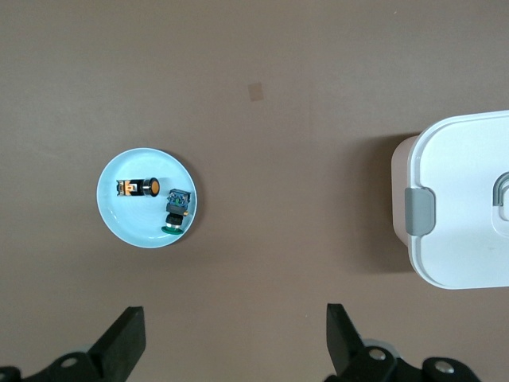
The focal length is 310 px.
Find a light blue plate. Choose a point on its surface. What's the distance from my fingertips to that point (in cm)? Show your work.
Where the fingertips would meet: pixel (237, 311), depth ≈ 16.4 cm
Light blue plate: pixel (135, 218), depth ≈ 58.3 cm
Forward = object depth - fingertip depth = 58.3 - 16.4 = 41.9 cm
Right of the fingertips ≈ -22.0 cm
Down from the fingertips ≈ -1.7 cm
Distance = √(forward² + right² + down²) = √(41.9² + (-22.0)² + (-1.7)²) = 47.4 cm
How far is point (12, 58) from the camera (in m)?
0.548
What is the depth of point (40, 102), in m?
0.558
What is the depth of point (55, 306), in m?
0.623
